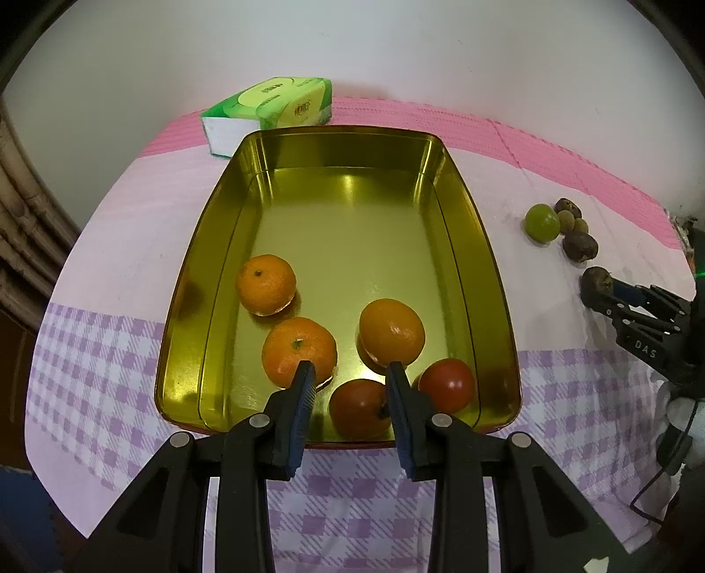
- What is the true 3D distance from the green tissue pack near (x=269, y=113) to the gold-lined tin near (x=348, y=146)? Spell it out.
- eighty-five millimetres
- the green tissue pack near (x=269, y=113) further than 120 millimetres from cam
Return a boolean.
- true
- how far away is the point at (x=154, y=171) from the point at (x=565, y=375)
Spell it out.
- four hundred ninety-two millimetres
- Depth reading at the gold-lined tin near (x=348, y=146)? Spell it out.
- two hundred twenty-one millimetres
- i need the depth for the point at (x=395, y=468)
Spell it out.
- one hundred thirty-two millimetres
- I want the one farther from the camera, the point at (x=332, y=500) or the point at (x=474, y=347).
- the point at (x=474, y=347)
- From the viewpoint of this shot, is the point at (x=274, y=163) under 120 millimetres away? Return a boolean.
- false
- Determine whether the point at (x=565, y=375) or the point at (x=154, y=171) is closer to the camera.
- the point at (x=565, y=375)
